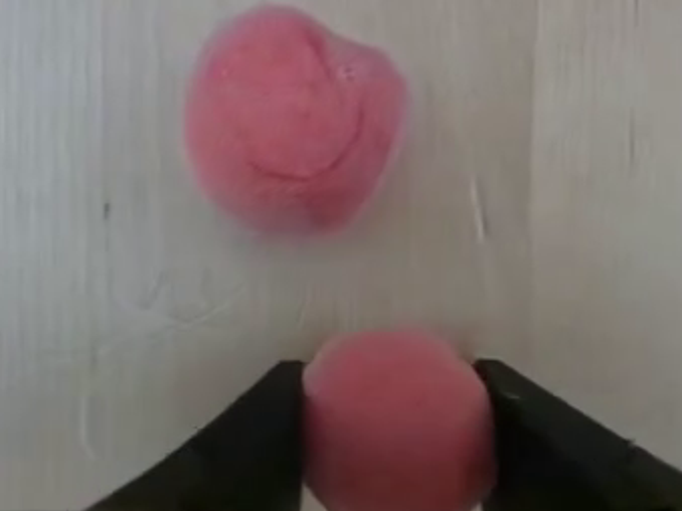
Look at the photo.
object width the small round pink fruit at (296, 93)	0.030 m
